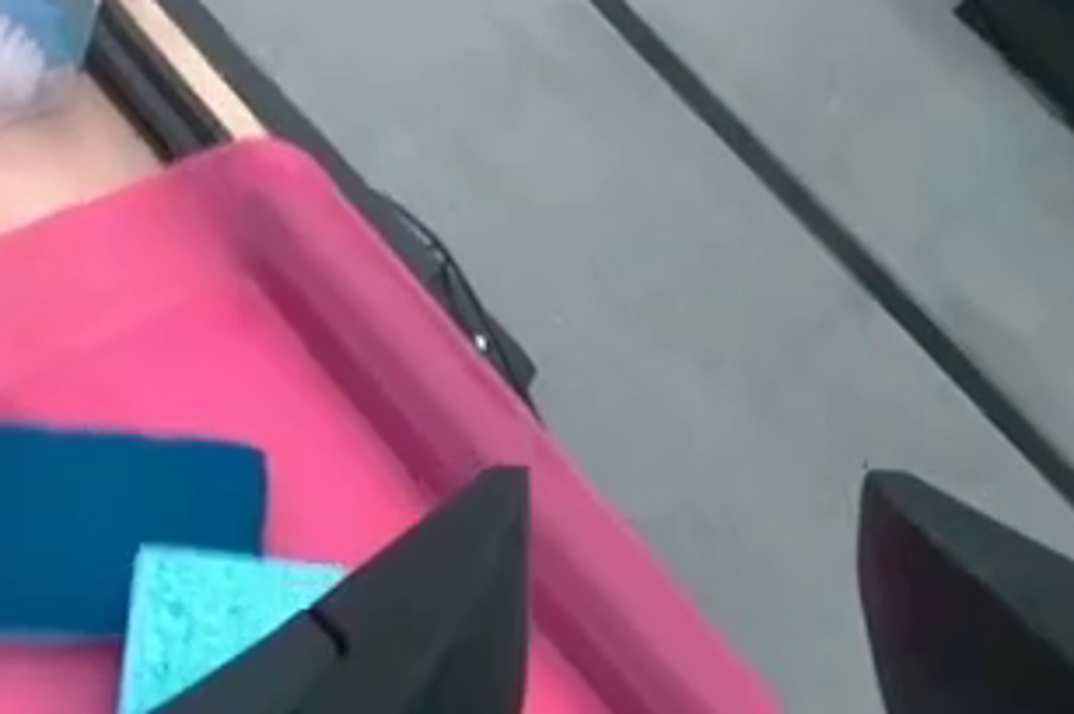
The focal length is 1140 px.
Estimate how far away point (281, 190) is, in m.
0.38
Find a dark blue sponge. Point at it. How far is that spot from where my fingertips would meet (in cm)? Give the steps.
Where the fingertips would meet: pixel (699, 509), depth ≈ 10.9 cm
Dark blue sponge: pixel (68, 526), depth ≈ 33.0 cm
Forward = object depth - fingertip depth = 33.0 - 10.9 = 22.1 cm
Right of the fingertips ≈ -16.3 cm
Down from the fingertips ≈ 4.3 cm
Total distance = √(forward² + right² + down²) = √(22.1² + (-16.3)² + 4.3²) = 27.8 cm
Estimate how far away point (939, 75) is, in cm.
244.6
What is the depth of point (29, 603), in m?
0.32
